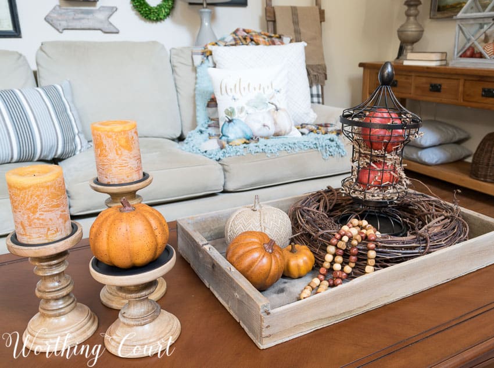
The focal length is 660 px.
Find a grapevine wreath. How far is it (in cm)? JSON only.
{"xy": [389, 249], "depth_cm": 171.1}
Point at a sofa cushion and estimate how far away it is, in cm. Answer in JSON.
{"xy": [156, 163], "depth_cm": 250.5}
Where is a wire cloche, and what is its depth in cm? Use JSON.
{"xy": [378, 144], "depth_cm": 175.1}
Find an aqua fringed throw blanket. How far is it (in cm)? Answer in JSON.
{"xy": [261, 144], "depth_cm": 268.5}
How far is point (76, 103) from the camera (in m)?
2.857
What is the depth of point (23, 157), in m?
2.540
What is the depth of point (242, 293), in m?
1.562
